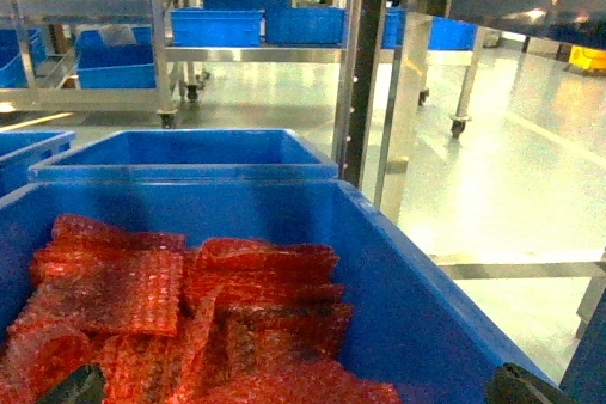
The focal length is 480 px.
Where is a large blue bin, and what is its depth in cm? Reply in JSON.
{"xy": [142, 154], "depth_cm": 94.4}
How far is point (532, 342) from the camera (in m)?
0.986
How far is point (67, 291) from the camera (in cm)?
42.5
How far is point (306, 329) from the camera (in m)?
0.432
